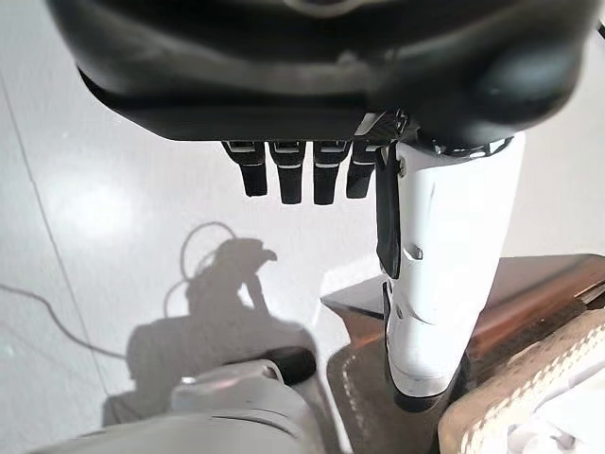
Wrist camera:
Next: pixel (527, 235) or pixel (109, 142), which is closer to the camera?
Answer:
pixel (109, 142)
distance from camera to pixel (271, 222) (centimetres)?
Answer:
64.6 cm
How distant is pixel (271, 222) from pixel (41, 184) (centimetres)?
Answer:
43.4 cm
